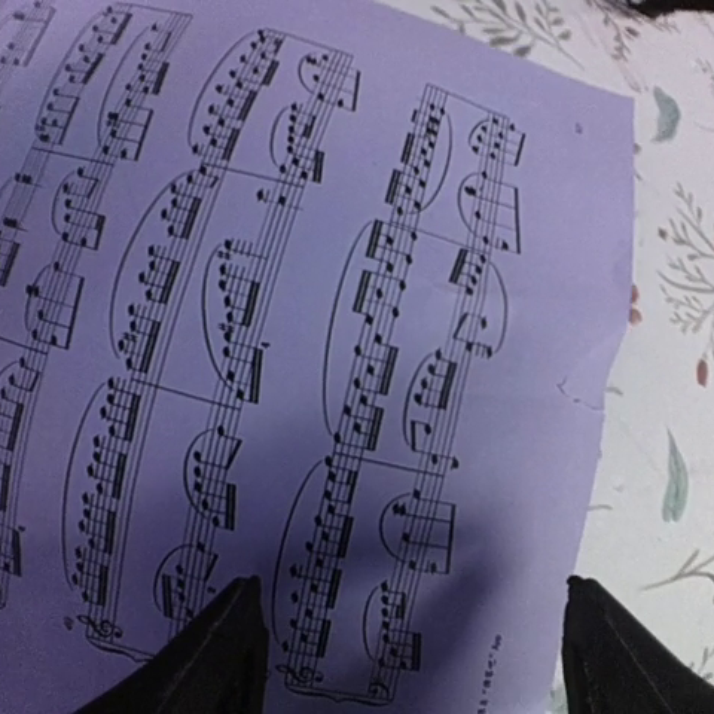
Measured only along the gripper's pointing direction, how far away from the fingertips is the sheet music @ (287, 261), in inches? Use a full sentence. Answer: The approach depth from the fingertips to the sheet music @ (287, 261) is about 1.7 inches.
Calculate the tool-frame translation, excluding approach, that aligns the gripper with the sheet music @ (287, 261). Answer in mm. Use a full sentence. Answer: To center the sheet music @ (287, 261) on the tool axis, the gripper moves 28 millimeters to the left and 59 millimeters up.
